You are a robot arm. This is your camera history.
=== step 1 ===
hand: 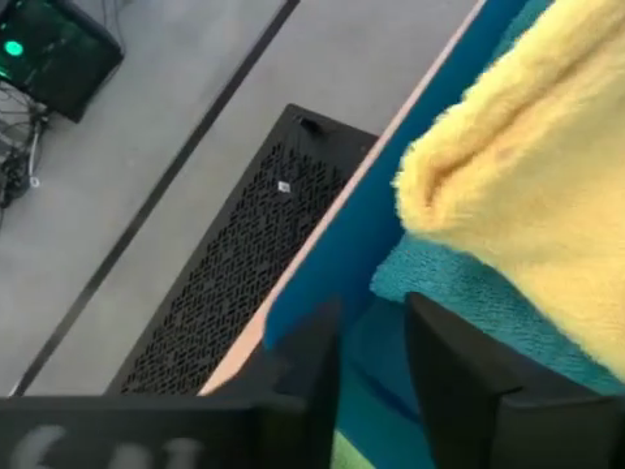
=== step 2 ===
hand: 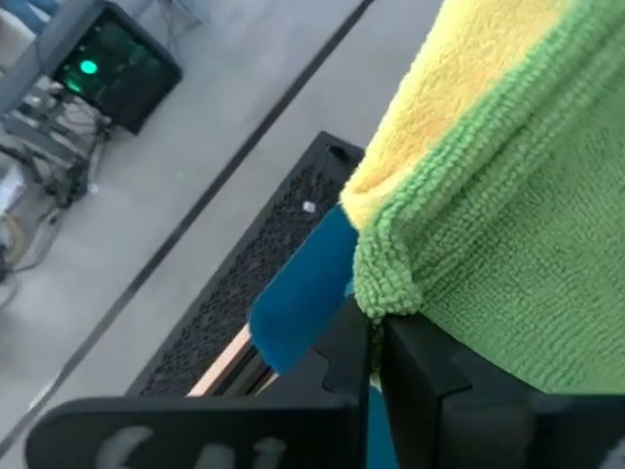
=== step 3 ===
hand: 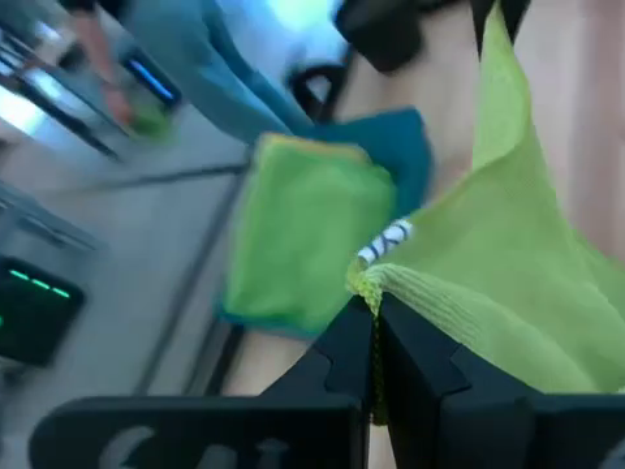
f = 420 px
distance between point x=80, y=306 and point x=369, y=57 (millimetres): 2429
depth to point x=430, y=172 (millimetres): 459
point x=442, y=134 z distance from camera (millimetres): 487
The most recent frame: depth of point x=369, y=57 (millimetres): 585
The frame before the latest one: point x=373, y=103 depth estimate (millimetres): 1481
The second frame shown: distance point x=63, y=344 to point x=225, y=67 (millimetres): 1509
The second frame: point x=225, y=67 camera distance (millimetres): 2123
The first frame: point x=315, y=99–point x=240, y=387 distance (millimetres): 1477
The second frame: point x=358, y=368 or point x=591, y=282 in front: point x=358, y=368
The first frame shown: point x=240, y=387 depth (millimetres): 61
